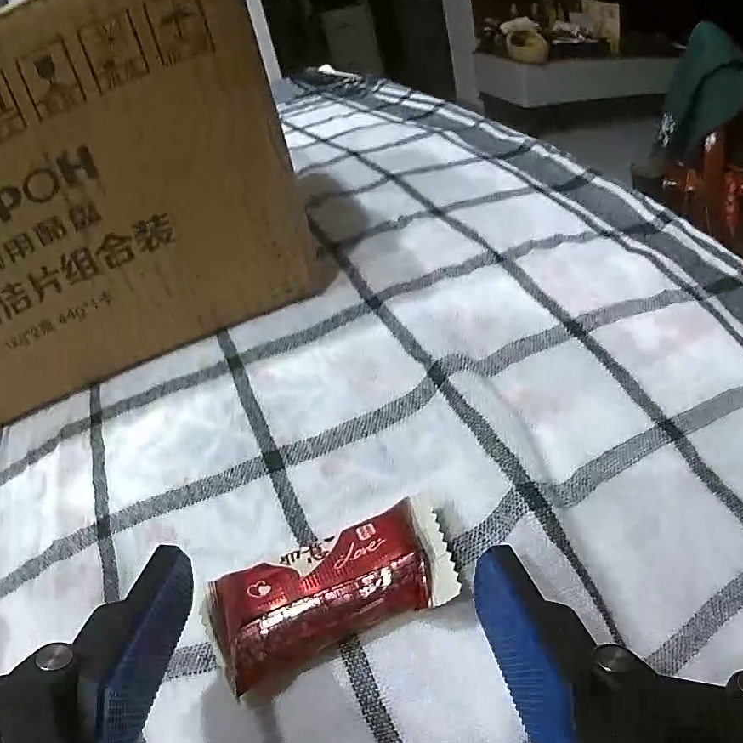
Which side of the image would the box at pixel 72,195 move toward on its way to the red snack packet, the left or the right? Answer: right
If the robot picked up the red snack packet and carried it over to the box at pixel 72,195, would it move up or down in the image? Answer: up
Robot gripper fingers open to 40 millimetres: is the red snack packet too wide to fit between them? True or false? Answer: false
